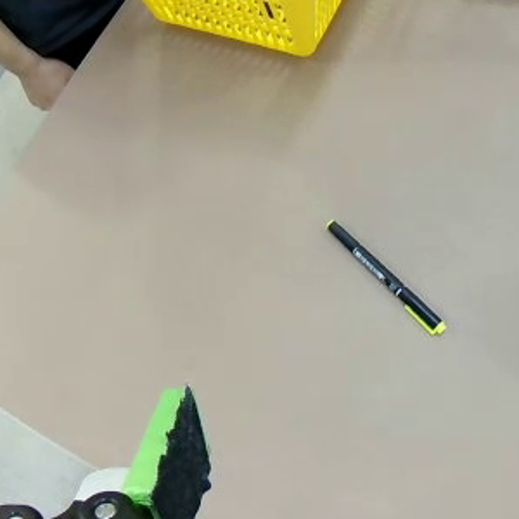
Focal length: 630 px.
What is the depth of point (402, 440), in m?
0.461
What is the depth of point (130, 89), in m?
0.624
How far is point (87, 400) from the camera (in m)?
0.491
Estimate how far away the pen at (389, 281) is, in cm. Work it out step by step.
Physical size ≈ 13.4 cm
Edge pixels: (329, 221), (441, 333)
Size in pixels = √((441 − 329)² + (333 − 221)²) = 158 px
Distance = focal length × physical size / size in pixels = 630 × 13.4 / 158 = 53.4 cm
